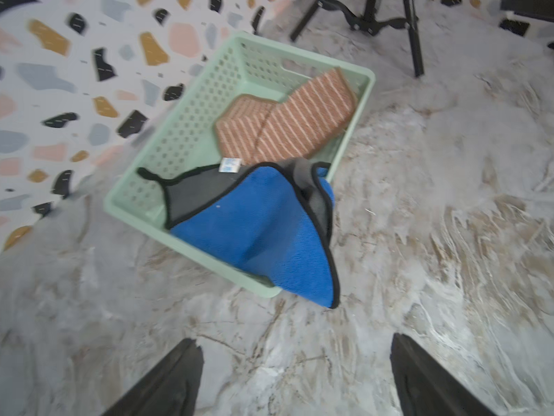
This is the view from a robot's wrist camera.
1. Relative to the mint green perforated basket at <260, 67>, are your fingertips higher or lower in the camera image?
In the camera image, the fingertips appear lower than the mint green perforated basket at <260, 67>.
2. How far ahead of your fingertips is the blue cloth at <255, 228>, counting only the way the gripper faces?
0.242 meters forward.
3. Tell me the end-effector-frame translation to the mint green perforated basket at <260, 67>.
The fingertips need to go 0.067 meters to the left, 0.118 meters up and 0.424 meters forward.
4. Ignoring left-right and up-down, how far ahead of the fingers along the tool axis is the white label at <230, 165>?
Approx. 0.301 meters.
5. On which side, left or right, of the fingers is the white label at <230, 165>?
Left, I think.
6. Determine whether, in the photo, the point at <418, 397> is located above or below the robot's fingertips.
In the photo, the point at <418, 397> is below the robot's fingertips.
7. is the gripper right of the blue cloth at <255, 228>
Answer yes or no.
Yes
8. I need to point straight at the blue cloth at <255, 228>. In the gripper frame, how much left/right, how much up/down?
The alignment correction needed for the blue cloth at <255, 228> in gripper coordinates is 0.063 meters to the left and 0.092 meters down.
